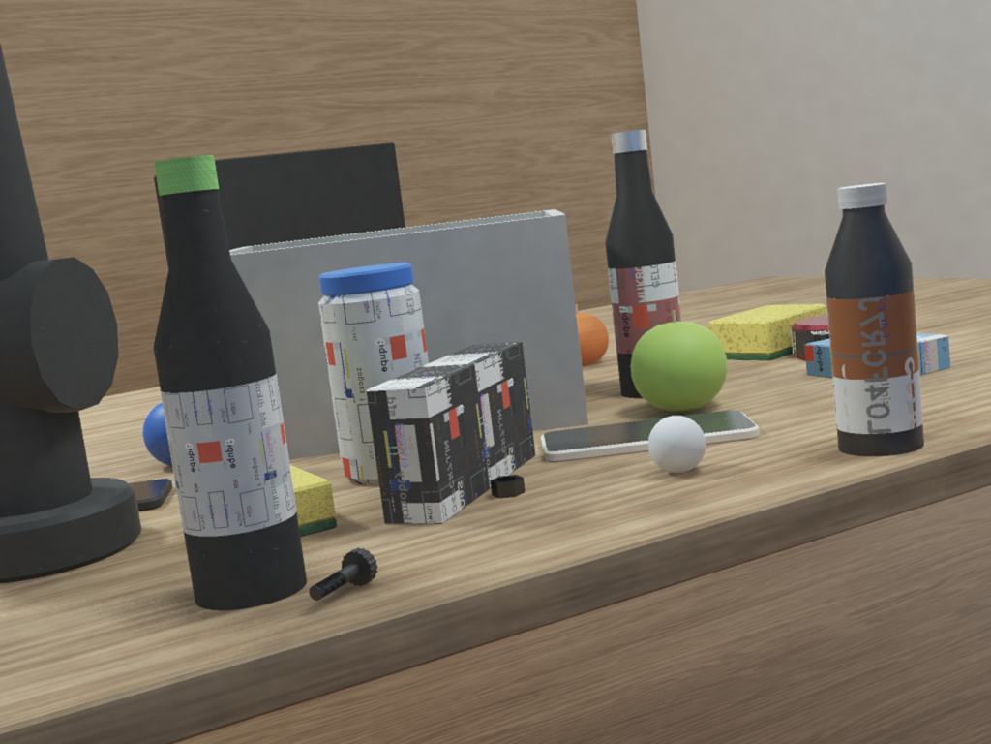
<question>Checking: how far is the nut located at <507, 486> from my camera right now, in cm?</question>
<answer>78.2 cm</answer>
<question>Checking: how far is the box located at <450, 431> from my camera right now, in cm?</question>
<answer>75.7 cm</answer>
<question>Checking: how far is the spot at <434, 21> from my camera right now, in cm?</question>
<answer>496.6 cm</answer>
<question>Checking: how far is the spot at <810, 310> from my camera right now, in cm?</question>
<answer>122.6 cm</answer>
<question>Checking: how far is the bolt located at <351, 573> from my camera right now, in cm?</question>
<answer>62.8 cm</answer>
